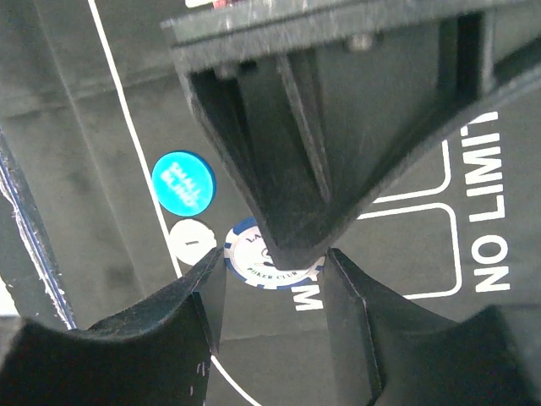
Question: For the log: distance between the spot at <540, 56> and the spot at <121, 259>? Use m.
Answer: Roughly 0.322 m in a straight line.

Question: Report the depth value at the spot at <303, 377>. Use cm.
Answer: Approximately 31.5 cm.

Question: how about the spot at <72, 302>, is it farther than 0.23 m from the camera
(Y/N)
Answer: Y

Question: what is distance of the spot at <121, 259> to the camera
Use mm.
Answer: Depth: 323 mm.

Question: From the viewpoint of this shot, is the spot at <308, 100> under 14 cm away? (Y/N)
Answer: Y

